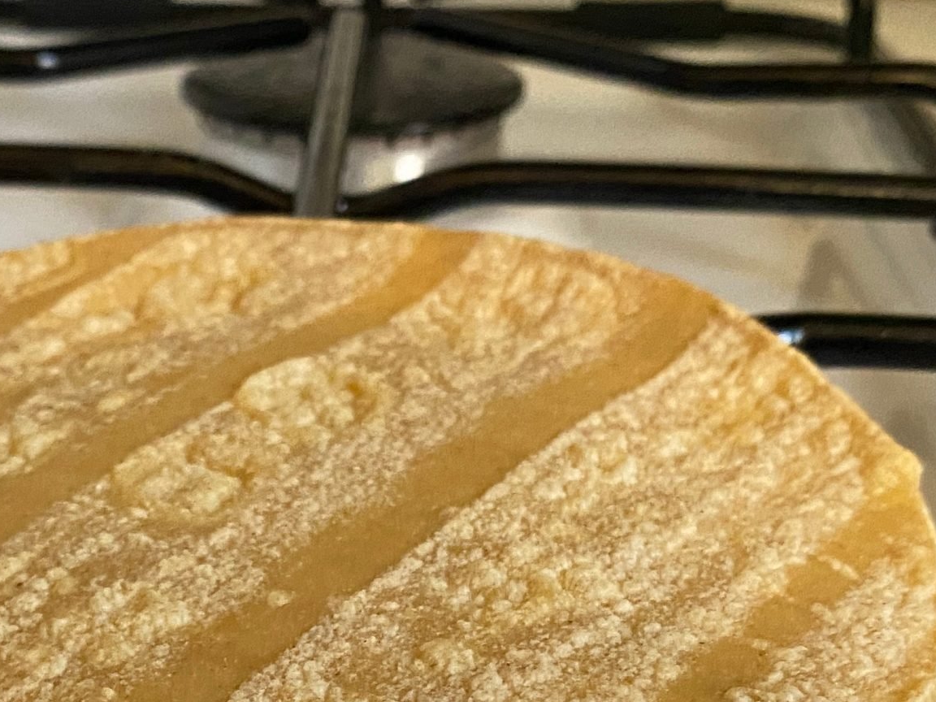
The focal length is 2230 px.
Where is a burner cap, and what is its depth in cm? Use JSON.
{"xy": [386, 99], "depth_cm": 40.1}
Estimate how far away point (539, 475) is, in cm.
26.0
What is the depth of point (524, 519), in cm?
25.3
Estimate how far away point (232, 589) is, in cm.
24.4
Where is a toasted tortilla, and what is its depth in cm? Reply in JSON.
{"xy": [238, 592], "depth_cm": 24.4}
